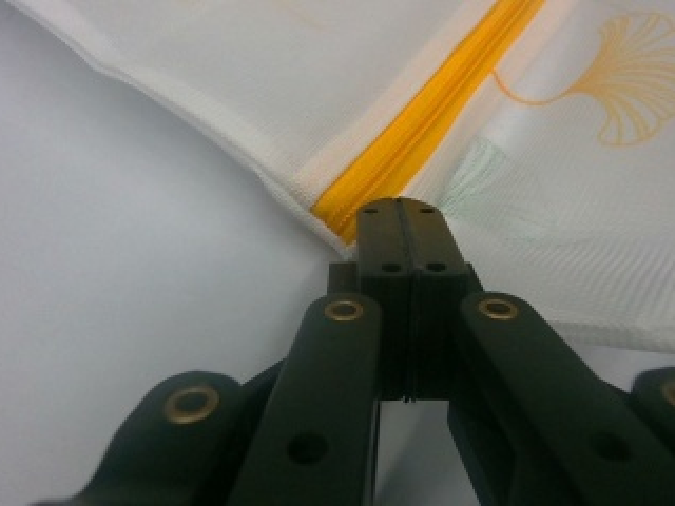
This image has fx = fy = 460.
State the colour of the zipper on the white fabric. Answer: The zipper is yellow-orange.
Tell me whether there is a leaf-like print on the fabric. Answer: Yes, there is.
How much further away from here is the spot at pixel column 271, row 123 than the spot at pixel column 389, row 184? [centimeters] Answer: 2.3 cm.
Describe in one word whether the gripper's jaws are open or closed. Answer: Closed
I want to know how far the spot at pixel column 22, row 479 is from the orange zipper @ column 425, row 127. [centimeters] Answer: 11.7 cm.
Range to the spot at pixel column 176, row 138? [centimeters] Answer: 13.4 cm.
How far is the spot at pixel column 22, row 479 from where the picture was taken? [centimeters] Answer: 9.3 cm.
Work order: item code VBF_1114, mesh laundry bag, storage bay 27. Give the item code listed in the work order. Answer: VBF_1114
